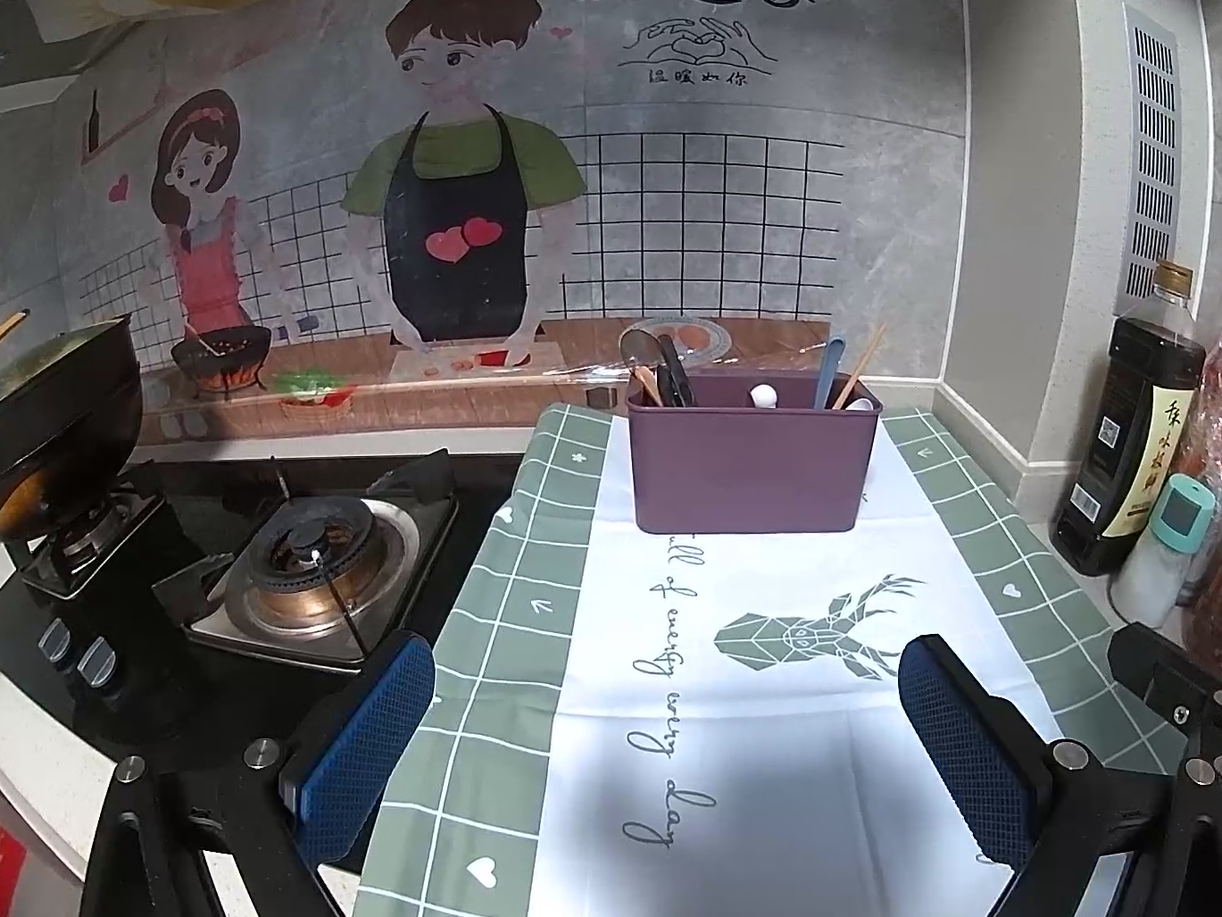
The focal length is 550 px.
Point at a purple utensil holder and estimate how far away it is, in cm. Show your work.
Pixel: (719, 467)
Edge pixels: (631, 451), (871, 449)
Apparent size = √((871 − 631)² + (451 − 449)²) = 240 px
Physical size ≈ 18.1 cm
Distance from the camera = focal length × physical size ÷ apparent size = 550 × 18.1 ÷ 240 = 41.5 cm
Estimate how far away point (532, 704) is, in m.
0.285
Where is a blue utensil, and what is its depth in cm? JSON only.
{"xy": [833, 354], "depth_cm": 40.0}
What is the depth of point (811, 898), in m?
0.189
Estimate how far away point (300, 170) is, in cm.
45.4
